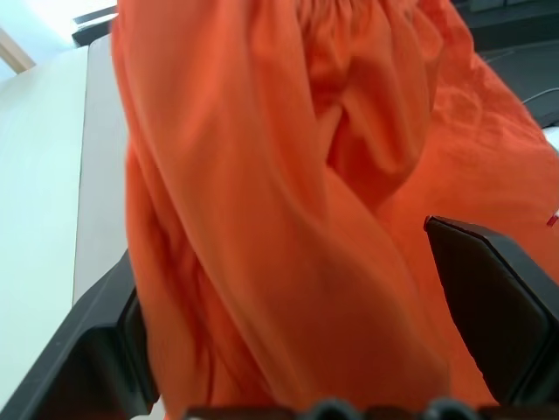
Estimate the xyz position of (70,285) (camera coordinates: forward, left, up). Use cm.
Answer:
(33.7, 20.9, -7.7)

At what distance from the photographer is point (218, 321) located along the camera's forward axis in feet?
0.224

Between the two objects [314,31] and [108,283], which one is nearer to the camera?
[108,283]

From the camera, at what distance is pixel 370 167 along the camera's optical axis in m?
0.103

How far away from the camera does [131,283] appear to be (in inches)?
2.68

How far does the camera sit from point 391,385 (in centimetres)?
6.9

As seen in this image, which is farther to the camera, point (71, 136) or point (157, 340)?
point (71, 136)

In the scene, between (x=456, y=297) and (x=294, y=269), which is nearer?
(x=294, y=269)

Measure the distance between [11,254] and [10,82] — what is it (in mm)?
427

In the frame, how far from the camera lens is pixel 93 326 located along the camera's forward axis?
60 mm

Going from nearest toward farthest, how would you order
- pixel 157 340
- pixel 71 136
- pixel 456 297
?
1. pixel 157 340
2. pixel 456 297
3. pixel 71 136

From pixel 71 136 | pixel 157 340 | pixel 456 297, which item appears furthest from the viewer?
pixel 71 136

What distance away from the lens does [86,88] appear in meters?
0.537

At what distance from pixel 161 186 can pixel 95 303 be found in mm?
26

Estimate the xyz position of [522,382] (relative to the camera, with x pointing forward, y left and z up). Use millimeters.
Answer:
(65, -47, -34)

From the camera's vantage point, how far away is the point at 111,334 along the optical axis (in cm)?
6.1

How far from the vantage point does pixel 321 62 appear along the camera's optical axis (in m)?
0.093

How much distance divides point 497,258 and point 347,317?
0.035 metres

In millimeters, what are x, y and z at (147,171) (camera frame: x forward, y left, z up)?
(67, 26, 7)

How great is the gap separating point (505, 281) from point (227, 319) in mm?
57

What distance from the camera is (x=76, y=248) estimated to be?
0.360m

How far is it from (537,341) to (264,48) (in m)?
0.079

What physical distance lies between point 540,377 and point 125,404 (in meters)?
0.079
